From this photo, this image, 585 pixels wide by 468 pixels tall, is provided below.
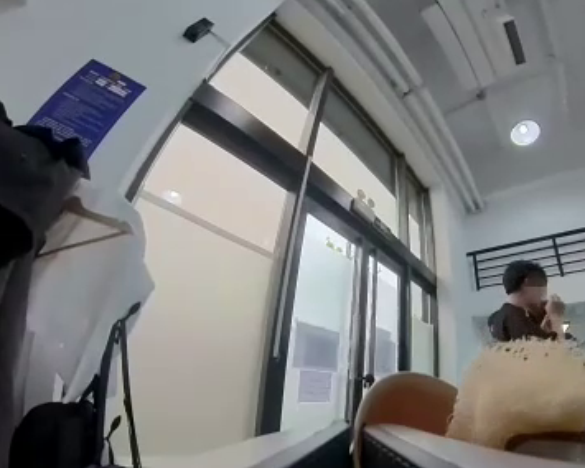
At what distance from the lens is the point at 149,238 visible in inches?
47.16

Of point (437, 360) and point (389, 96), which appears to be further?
point (389, 96)

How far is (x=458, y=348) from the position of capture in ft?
8.463

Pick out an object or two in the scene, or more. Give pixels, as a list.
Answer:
- bowl [404,399]

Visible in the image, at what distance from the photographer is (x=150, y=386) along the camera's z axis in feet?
3.052

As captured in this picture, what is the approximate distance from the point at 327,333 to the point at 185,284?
100.1 cm

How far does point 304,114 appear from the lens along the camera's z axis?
8.026 ft

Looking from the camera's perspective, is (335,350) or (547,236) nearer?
(335,350)

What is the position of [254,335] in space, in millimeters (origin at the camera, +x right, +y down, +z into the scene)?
(-232, 562, 1345)

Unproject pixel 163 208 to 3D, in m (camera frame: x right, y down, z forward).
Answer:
(-0.664, -0.151, 1.300)

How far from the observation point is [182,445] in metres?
0.873

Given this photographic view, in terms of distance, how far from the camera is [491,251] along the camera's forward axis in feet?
12.338

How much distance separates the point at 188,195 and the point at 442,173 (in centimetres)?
415.4

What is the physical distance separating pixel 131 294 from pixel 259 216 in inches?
45.57

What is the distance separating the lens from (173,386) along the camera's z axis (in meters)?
0.989

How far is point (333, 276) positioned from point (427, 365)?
1.963 meters

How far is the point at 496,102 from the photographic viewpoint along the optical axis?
343.6cm

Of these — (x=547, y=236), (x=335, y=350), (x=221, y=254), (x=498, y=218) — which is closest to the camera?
(x=221, y=254)
